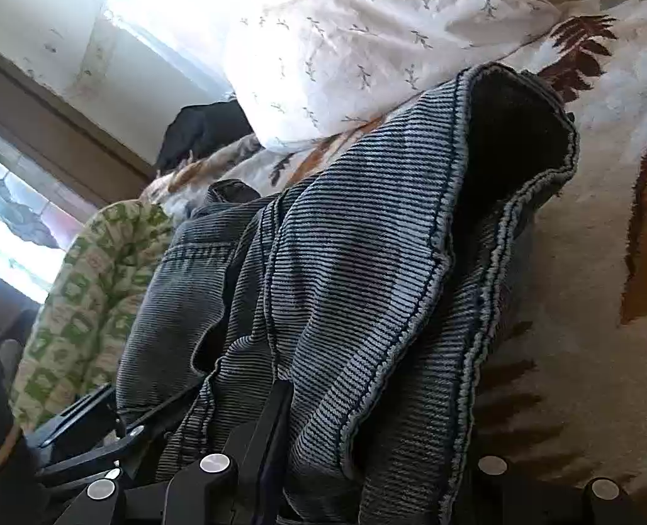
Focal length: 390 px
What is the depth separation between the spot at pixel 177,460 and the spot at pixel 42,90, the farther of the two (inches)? 32.5
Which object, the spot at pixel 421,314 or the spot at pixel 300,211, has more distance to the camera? spot at pixel 300,211
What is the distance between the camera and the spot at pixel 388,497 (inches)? 2.9
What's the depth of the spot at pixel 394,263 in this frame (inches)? 3.4
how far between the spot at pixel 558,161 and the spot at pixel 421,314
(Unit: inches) 2.1
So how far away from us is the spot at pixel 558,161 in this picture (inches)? 3.3
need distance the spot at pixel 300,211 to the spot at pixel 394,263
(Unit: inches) 1.4
